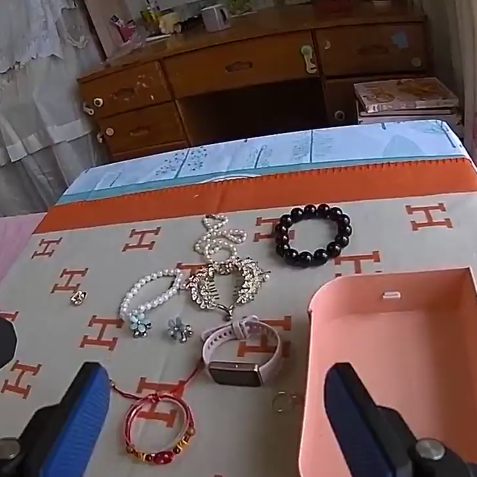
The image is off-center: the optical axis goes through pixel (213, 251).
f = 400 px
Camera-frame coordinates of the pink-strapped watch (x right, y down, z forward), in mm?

[6, 86, 308]

